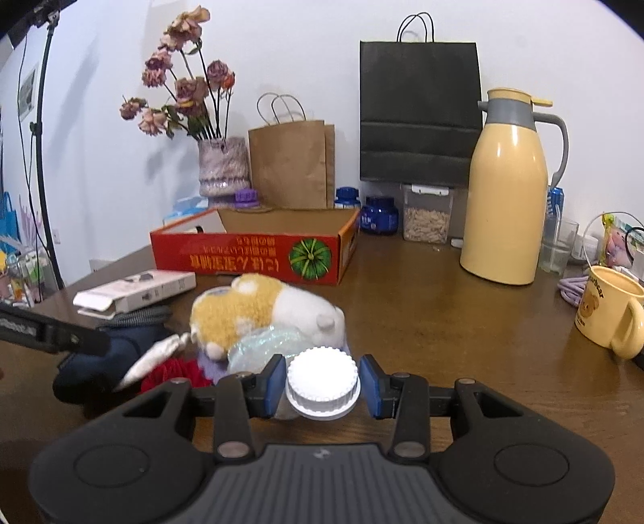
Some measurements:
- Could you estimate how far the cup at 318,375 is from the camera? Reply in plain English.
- Its depth is about 134 millimetres.
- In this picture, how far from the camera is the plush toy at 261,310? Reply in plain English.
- 254 millimetres or so.
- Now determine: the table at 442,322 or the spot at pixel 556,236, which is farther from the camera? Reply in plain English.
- Probably the spot at pixel 556,236.
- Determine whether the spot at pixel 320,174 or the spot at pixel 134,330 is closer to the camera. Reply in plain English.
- the spot at pixel 134,330
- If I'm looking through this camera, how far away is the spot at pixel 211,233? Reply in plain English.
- Roughly 412 millimetres from the viewpoint.
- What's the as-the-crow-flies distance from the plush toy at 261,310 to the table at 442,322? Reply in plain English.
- Around 200 millimetres.
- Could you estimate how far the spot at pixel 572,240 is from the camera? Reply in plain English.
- The depth is 417 millimetres.
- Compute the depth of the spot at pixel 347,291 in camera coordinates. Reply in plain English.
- The spot at pixel 347,291 sits about 394 millimetres away.
